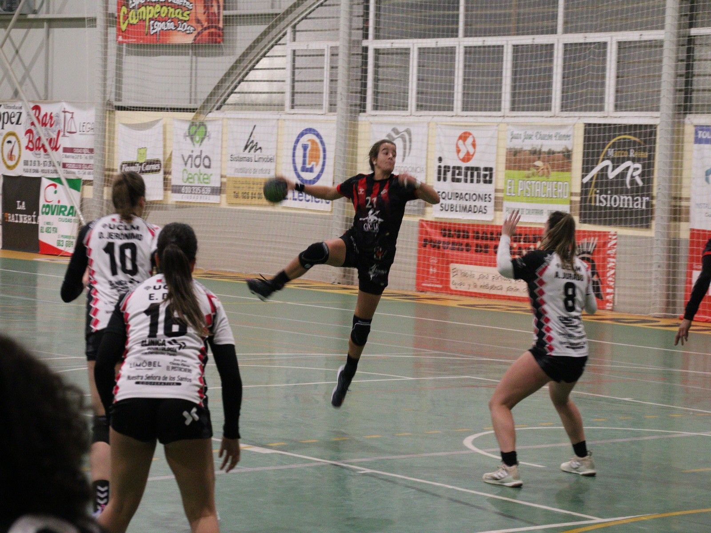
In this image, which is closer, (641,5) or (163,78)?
(641,5)

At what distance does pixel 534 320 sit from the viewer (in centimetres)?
743

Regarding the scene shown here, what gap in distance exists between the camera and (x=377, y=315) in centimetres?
1792

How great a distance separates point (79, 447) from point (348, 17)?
2172 cm

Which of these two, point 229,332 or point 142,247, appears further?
point 142,247

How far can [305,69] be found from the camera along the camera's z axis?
79.5ft

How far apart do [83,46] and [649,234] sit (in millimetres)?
16680

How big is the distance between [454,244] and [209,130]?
23.3 ft

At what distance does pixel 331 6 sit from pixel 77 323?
11.5m

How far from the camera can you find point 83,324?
1505 centimetres

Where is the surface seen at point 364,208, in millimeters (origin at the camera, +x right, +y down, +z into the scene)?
(81, -538, 9680)

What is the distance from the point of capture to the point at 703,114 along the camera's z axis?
62.3ft

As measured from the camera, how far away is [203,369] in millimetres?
4531

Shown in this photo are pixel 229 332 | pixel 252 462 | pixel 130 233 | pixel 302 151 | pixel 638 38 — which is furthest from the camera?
pixel 302 151

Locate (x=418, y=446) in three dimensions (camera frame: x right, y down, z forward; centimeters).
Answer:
(51, 144, 829)

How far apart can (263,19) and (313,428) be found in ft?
58.1

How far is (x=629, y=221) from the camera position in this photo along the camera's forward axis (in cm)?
1983

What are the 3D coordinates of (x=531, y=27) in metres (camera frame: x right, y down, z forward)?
(3.61, -4.89, 21.19)

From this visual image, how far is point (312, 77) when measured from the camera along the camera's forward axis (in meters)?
24.2

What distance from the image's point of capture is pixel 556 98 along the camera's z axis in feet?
68.6

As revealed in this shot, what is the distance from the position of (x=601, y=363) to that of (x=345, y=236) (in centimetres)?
533

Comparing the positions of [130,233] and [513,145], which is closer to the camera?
[130,233]

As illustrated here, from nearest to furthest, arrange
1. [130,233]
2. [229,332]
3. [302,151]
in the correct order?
[229,332] → [130,233] → [302,151]
